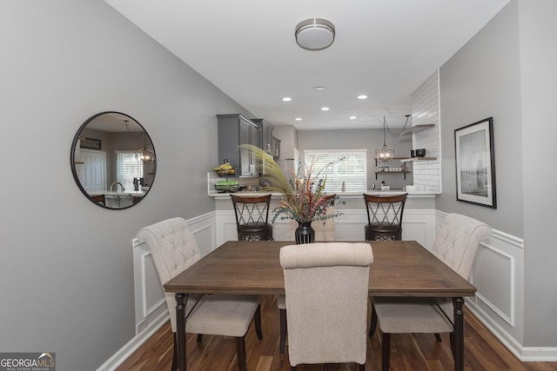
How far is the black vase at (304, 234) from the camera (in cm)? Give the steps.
Edge pixels: (304, 221), (304, 243)
Actual size ≈ 16.2 cm
Apparent size = 243 - 221 = 22 px
Focal length ≈ 310 px
Depth = focal length × actual size / apparent size = 310 × 16.2 / 22 = 228.3 cm
